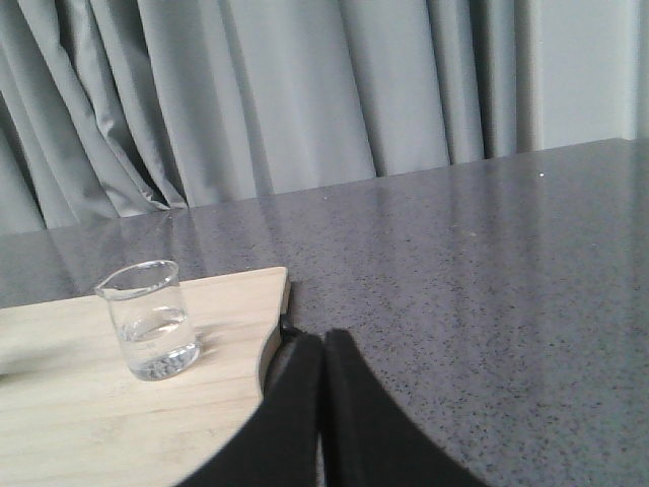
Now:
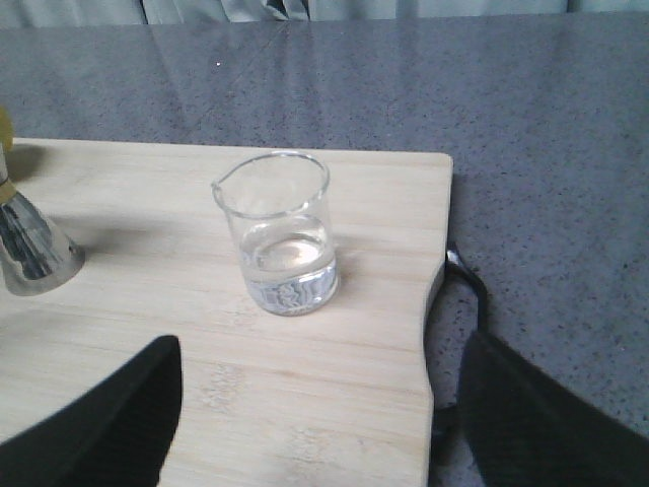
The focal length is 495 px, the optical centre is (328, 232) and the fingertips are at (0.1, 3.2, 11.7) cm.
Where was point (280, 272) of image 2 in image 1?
[150, 343]
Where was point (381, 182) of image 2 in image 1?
[235, 290]
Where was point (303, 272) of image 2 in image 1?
[170, 345]
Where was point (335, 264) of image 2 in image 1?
[195, 338]
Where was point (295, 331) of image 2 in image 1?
[165, 386]
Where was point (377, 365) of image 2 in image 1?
[225, 390]
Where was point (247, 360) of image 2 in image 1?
[128, 411]
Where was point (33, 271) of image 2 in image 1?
out of view
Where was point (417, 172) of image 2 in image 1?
[261, 280]
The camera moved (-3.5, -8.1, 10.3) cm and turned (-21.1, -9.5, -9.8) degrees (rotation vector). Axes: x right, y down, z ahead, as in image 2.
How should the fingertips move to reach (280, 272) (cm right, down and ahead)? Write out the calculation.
In image 1: (150, 343)
Lens distortion: small
With the camera's turn undone = (150, 343) rotated by (21.1, 9.5, 9.8) degrees = (239, 134)
Shift in y = 134 - 272 = -138 px
Pixels from centre = 134 - 232 = -98 px
Depth = (focal length * move down - pixels from centre * move ahead) / shift = (495 * (-8.1) - (-98) * 10.3) / (-138) = (-4009.5 - (-1009.4)) / (-138) = -3000.1 / (-138) = 21.7 cm
Right of the camera = (x - centre x) * depth / focal length = (280 - 328) * 21.7 / 495 = -2.1 cm
Down from the camera = (y - centre y) * depth / focal length = (272 - 232) * 21.7 / 495 = 1.8 cm
From the fingertips = (right, down, depth) - fingertips = (-2.1, 1.8, 21.7) - (0.1, 3.2, 11.7) = (-2.2, -1.4, 10.0) cm
Between the fingers? no
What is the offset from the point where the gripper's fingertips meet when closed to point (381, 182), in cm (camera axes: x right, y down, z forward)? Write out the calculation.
In image 1: (235, 290)
Lens distortion: small
With the camera's turn undone = (235, 290) rotated by (21.1, 9.5, 9.8) degrees = (324, 96)
Shift in y = 96 - 182 = -86 px
Pixels from centre = 96 - 232 = -136 px
Depth = (focal length * move down - pixels from centre * move ahead) / shift = (495 * (-8.1) - (-136) * 10.3) / (-86) = (-4009.5 - (-1400.8)) / (-86) = -2608.7 / (-86) = 30.3 cm
Right of the camera = (x - centre x) * depth / focal length = (381 - 328) * 30.3 / 495 = 3.2 cm
Down from the camera = (y - centre y) * depth / focal length = (182 - 232) * 30.3 / 495 = -3.1 cm
From the fingertips = (right, down, depth) - fingertips = (3.2, -3.1, 30.3) - (0.1, 3.2, 11.7) = (3.1, -6.3, 18.6) cm
Between the fingers? no
